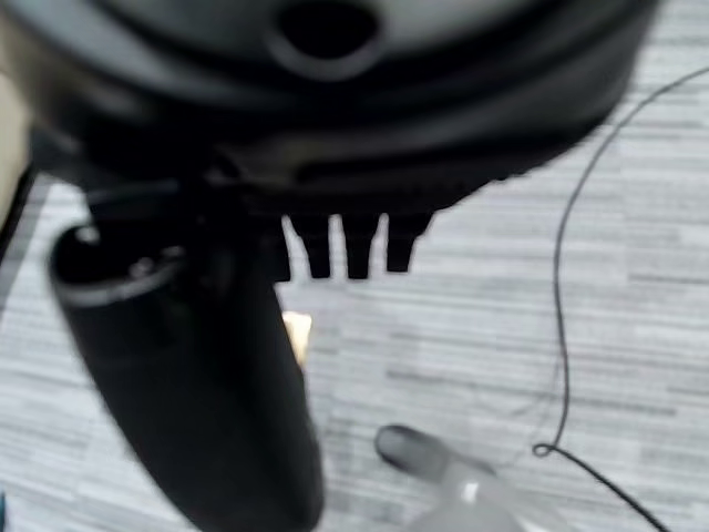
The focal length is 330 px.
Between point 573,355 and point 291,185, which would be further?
point 573,355

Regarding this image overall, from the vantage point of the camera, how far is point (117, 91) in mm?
49

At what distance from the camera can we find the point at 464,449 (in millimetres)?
558

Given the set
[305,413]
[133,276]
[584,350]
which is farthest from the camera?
[584,350]

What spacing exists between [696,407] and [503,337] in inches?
12.08

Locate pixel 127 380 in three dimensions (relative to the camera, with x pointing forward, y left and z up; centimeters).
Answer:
(6.2, 4.2, -1.9)

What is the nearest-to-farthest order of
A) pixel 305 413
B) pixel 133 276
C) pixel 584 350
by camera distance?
pixel 133 276 → pixel 305 413 → pixel 584 350

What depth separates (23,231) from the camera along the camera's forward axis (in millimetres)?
814

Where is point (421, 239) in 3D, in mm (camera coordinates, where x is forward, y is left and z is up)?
(678, -138, 76)

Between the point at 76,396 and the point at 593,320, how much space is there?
105.1 centimetres

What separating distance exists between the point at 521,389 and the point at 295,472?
1.933 feet

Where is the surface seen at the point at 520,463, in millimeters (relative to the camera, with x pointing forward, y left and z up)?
(539, -268, -300)

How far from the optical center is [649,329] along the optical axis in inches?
22.41

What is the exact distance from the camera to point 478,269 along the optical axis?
64.3 centimetres

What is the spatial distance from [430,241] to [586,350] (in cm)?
33.1

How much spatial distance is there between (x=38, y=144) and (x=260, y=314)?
54 millimetres

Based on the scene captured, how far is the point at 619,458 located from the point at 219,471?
0.681 m

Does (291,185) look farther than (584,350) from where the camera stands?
No

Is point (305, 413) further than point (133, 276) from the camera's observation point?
Yes

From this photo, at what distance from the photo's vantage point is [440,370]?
60.2 cm

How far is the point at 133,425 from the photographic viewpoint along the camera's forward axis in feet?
0.220

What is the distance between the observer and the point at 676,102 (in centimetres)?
67.4

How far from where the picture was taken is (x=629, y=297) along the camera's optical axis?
58.8cm
